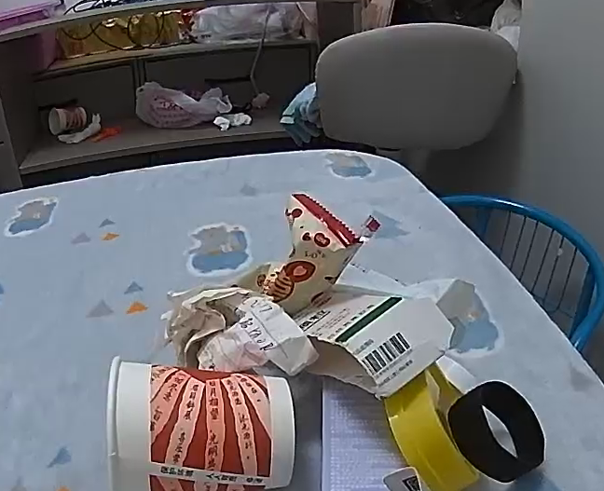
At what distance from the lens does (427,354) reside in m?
0.234

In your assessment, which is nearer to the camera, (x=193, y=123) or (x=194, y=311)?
(x=194, y=311)

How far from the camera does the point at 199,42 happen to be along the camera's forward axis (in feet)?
5.067

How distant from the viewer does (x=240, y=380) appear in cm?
24.9

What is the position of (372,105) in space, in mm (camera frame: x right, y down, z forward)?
(114, -232, 916)

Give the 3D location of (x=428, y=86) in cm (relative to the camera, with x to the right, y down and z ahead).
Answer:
(20.2, -26.6, 89.7)

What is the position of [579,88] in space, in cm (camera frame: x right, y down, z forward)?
(43.0, -27.1, 81.2)

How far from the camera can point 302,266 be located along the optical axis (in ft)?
0.937

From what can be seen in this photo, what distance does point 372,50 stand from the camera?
0.844 m

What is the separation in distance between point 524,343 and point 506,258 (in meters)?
0.735

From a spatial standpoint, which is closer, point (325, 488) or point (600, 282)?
point (325, 488)

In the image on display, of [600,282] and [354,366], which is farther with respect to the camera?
[600,282]

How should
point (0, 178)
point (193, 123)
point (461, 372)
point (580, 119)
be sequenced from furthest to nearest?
point (0, 178) > point (193, 123) > point (580, 119) > point (461, 372)

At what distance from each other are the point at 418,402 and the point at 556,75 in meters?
0.814

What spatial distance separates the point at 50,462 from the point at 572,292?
30.72 inches

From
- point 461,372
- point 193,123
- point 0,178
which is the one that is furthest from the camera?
point 0,178

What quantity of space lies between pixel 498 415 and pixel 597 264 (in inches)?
21.02

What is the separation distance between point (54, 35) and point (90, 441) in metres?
1.527

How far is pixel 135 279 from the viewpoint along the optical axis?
17.06 inches

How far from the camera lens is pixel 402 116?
933mm

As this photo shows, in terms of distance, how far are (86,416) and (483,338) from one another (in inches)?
10.11

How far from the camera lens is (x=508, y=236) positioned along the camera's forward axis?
1040 mm

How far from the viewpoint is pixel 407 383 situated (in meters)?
0.237
